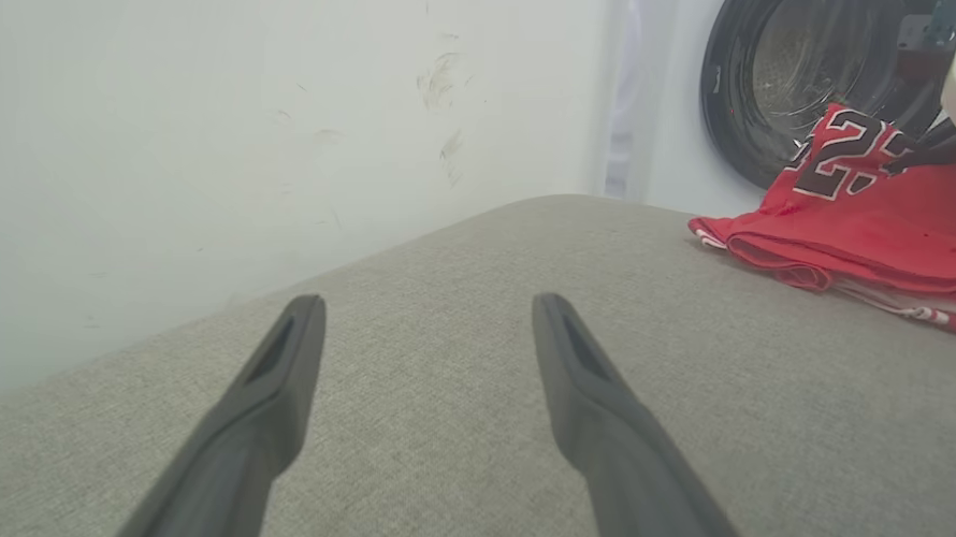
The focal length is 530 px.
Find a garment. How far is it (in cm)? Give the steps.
Location: (882, 223)
Endpoints: (860, 298), (911, 143)
Size in the image = sqrt((911 - 860)^2 + (298 - 143)^2) = 163 px
Physical size: about 10.8 cm
Depth = focal length * physical size / size in the image = 530 * 10.8 / 163 = 35.1 cm
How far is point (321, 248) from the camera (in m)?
0.633
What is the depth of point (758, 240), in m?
0.378
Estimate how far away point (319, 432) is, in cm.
22.8
